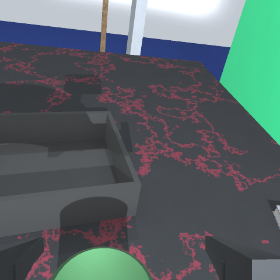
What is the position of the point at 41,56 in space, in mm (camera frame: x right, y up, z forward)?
(-289, 247, 812)

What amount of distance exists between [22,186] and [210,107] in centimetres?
48.2

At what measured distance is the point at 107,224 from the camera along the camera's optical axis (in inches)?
13.94

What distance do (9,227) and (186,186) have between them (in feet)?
0.838

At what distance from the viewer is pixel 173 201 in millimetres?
404

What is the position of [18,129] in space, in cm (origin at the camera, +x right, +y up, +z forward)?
(-19.6, 1.6, 44.5)

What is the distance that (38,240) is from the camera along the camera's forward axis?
0.441 ft

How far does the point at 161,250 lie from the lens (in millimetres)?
334

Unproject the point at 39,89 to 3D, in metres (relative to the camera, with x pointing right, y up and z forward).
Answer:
(-0.231, 0.117, 0.637)

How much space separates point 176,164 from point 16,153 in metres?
0.264

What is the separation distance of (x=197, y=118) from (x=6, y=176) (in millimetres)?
415

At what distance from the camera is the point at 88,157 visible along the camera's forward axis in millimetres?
455

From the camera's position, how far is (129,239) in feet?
1.117

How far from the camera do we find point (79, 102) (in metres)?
0.613

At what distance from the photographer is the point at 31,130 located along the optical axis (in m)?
0.453

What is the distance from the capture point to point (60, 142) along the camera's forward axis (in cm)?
47.8
